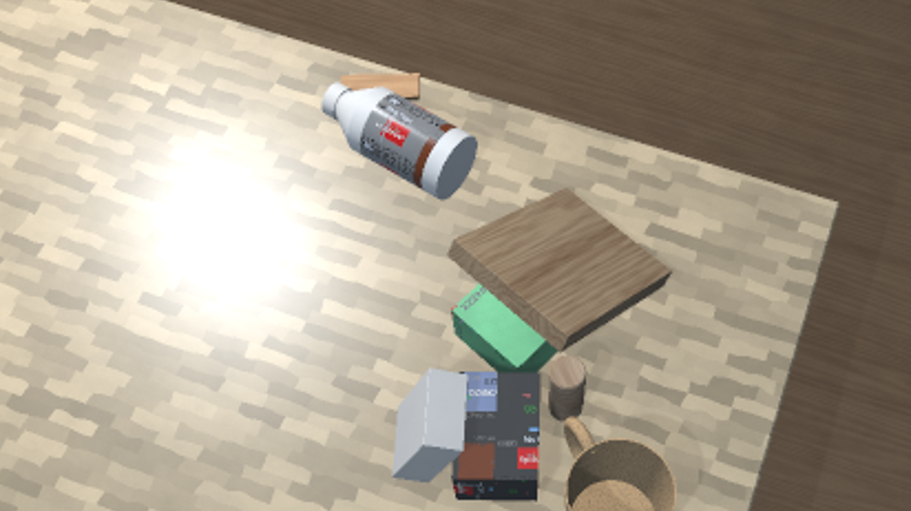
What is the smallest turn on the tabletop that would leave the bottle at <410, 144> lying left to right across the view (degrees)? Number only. 35
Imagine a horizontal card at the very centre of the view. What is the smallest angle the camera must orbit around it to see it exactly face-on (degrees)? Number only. 30
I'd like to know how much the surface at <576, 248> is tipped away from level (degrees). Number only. 30
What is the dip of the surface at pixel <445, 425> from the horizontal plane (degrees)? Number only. 22
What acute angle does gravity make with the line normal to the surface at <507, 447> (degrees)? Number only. 0
